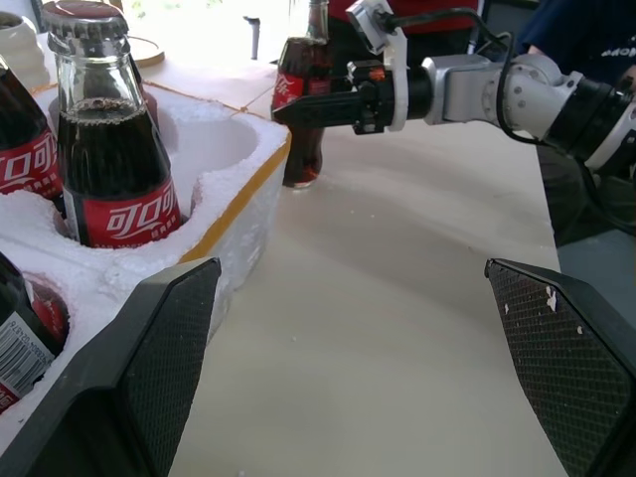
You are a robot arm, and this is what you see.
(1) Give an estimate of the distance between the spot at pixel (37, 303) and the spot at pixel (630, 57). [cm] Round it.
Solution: Straight line: 116 cm.
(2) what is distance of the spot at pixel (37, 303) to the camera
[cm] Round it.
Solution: Depth: 14 cm.
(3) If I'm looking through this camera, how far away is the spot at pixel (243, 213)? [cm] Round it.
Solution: It's roughly 22 cm from the lens.
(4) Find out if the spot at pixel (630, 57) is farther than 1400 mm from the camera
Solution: no
